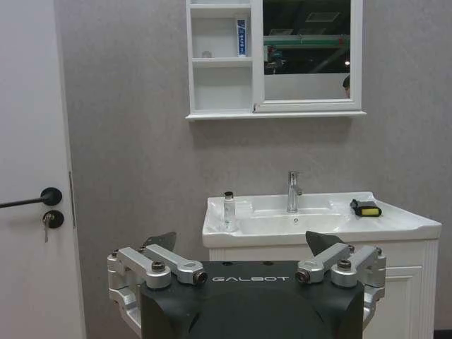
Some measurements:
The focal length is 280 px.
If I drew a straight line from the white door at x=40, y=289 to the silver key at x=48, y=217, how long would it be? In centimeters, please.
22.0 cm
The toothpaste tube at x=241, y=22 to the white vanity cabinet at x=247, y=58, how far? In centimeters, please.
18.9 cm
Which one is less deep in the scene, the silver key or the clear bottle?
the silver key
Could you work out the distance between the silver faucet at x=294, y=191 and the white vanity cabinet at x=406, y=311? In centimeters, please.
60.4 cm
